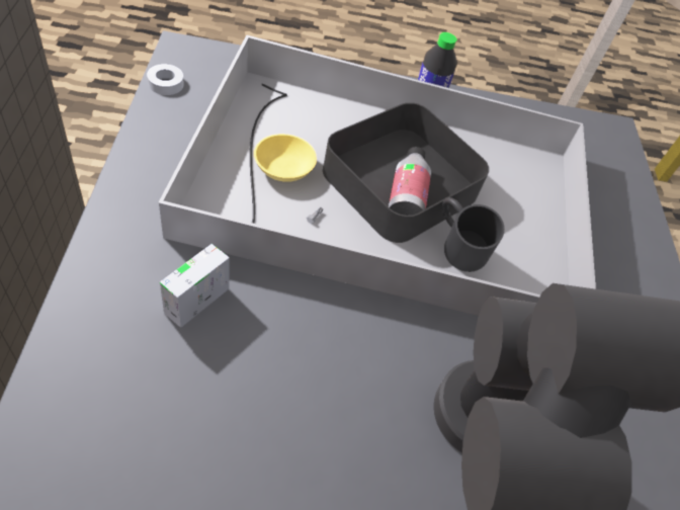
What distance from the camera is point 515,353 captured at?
0.603 m

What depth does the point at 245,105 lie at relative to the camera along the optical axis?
42.31 inches

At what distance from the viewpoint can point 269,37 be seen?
2.771 meters

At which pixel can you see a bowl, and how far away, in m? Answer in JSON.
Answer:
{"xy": [284, 157], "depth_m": 1.009}

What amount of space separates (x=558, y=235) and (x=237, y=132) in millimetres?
550

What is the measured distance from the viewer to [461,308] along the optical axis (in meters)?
0.879

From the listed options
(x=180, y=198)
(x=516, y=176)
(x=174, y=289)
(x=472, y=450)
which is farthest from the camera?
(x=516, y=176)

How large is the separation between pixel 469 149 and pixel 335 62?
0.910 ft

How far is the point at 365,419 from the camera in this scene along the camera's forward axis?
0.767 metres

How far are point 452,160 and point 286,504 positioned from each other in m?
0.615

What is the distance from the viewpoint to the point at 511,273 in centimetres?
93.7

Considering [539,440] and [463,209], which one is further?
[463,209]

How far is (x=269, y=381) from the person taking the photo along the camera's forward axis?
78.0 cm

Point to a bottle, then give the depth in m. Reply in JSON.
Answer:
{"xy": [411, 183], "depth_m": 0.938}

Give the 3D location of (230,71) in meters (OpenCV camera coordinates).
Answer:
(-0.175, -0.294, 1.011)

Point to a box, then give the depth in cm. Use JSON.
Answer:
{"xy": [195, 285], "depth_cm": 77.0}

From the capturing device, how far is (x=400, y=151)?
1060 mm

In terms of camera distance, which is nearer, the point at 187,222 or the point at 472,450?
the point at 472,450

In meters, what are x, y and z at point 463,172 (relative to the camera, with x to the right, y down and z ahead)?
(0.208, -0.139, 1.041)

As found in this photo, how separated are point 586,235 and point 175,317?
1.961 feet
